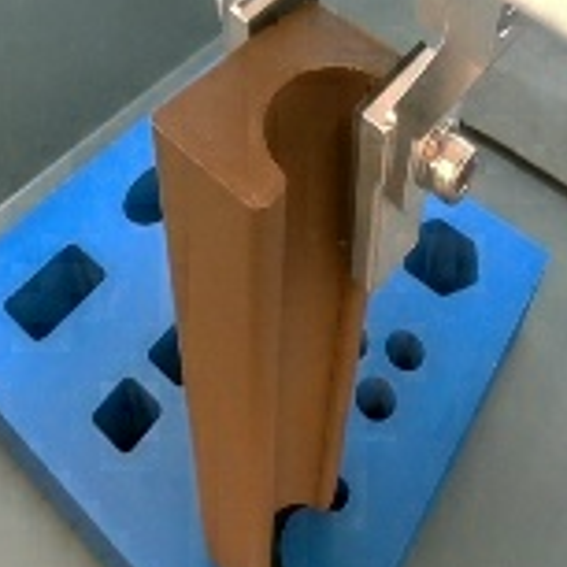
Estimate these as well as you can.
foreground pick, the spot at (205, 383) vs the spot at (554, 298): The spot at (205, 383).
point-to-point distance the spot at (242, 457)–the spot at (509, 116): 13.7 inches.
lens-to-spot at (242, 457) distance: 5.9 inches.
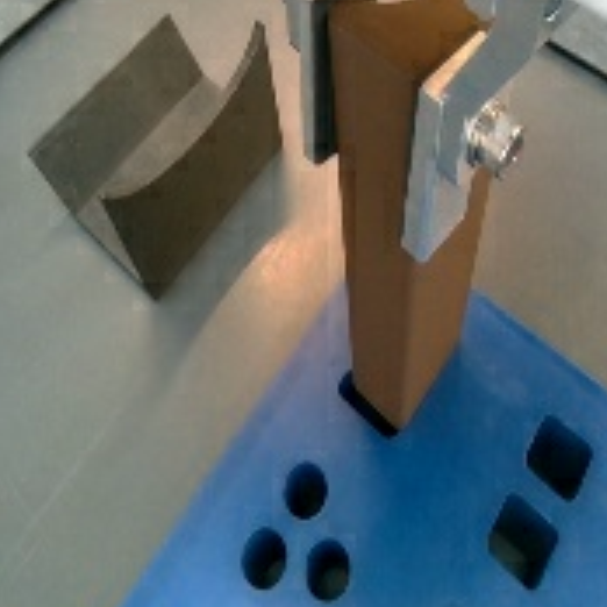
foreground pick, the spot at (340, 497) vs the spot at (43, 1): The spot at (340, 497).
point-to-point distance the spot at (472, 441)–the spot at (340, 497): 2.4 inches.
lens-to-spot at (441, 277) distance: 7.3 inches.
